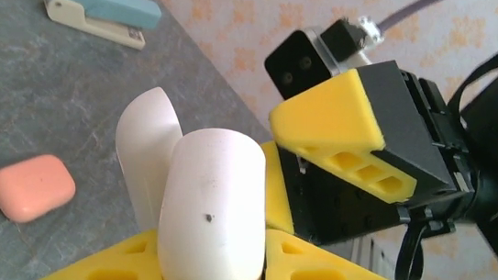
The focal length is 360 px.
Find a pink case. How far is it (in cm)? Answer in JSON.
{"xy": [33, 187], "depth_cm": 26.9}
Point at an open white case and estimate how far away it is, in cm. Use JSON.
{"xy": [210, 208], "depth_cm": 6.3}
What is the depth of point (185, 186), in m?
0.068
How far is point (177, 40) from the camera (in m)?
0.649
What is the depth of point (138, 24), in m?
0.501
